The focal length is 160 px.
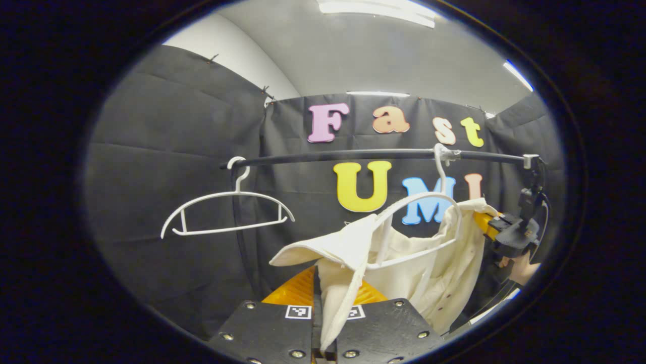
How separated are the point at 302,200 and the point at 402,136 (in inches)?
34.24

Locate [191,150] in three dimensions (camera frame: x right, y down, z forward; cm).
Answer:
(-67.5, -20.3, 60.9)

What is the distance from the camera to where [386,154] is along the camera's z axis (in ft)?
0.873

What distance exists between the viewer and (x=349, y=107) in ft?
3.653

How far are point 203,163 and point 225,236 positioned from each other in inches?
20.23

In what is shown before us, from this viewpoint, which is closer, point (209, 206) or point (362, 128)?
point (209, 206)

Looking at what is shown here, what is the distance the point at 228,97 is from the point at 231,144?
40.2 centimetres

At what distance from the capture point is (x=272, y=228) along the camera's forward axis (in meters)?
1.080

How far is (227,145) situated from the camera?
35.13 inches

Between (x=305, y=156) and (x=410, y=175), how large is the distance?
0.854 m

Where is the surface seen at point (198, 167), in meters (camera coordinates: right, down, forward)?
(-0.655, -0.105, 0.665)

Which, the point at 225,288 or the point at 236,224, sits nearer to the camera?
the point at 236,224

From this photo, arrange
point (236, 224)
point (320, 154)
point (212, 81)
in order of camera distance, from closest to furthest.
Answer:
point (320, 154), point (236, 224), point (212, 81)

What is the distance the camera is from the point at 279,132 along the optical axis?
123.3 cm

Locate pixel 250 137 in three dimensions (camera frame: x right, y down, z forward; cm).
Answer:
(-56.4, -42.2, 112.9)

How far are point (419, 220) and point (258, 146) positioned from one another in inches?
53.33

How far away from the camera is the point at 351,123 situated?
3.602 feet

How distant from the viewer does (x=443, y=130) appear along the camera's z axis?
0.919 metres

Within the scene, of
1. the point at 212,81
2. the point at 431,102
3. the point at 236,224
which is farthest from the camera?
the point at 431,102

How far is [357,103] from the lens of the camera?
110.7 cm

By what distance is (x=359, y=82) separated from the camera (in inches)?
85.85

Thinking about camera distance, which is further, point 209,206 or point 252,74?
point 252,74

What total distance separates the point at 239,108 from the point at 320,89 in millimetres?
2210
